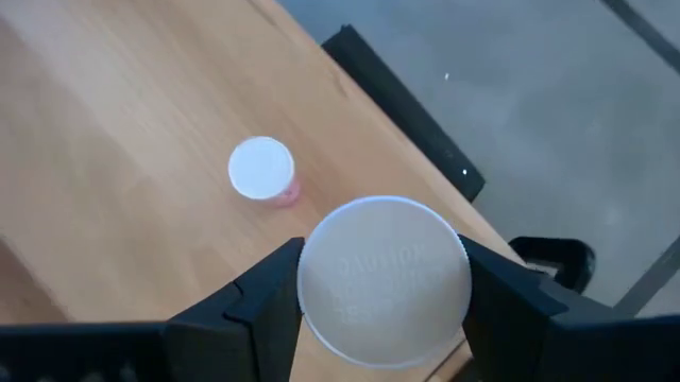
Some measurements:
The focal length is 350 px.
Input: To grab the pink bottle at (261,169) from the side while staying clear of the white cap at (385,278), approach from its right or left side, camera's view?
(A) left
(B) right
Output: (A) left
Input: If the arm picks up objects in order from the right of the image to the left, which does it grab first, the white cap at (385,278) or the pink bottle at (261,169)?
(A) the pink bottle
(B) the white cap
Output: (B) the white cap
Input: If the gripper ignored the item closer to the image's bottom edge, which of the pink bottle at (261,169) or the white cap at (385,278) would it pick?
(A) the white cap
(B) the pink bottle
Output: (B) the pink bottle
